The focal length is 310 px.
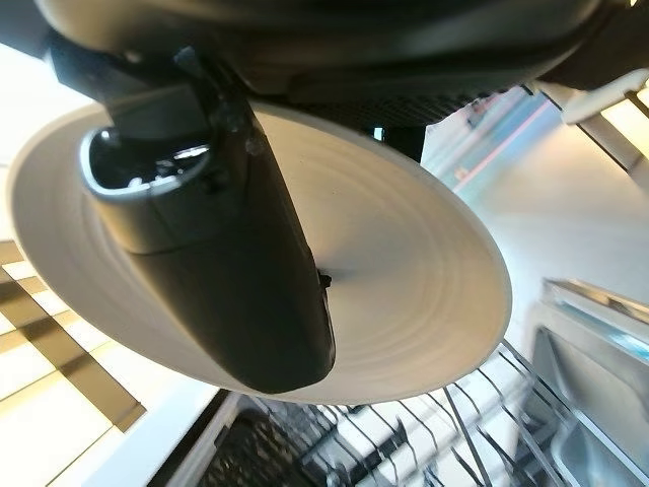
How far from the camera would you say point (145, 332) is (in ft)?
0.546

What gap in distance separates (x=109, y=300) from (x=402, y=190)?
0.478 feet

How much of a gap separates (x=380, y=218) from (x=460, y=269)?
3.4 centimetres

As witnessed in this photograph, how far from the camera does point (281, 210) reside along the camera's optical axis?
0.063m

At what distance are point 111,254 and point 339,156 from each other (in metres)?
0.109

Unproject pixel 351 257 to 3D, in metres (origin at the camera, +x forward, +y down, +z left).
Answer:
(0.132, 0.001, -0.012)

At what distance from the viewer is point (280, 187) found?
6.3 centimetres

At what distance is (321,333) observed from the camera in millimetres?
85

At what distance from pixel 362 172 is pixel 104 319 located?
0.148m

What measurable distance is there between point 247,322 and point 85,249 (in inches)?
4.00

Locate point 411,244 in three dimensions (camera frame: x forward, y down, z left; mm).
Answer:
(113, -4, -32)

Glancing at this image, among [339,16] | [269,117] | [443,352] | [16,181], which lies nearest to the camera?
[339,16]

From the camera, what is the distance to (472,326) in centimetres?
12.5

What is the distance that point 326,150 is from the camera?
8.0 centimetres

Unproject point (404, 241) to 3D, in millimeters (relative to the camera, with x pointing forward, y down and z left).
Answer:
(113, -5, -30)

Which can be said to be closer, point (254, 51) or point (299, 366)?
point (254, 51)

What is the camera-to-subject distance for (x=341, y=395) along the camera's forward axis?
0.181m

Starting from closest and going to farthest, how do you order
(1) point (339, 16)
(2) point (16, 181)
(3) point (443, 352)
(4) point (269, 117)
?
(1) point (339, 16), (4) point (269, 117), (2) point (16, 181), (3) point (443, 352)

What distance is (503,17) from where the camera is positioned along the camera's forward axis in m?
0.042

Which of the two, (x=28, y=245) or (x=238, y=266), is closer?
(x=238, y=266)

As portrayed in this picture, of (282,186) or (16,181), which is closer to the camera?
(282,186)

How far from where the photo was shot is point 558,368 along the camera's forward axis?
0.344 m
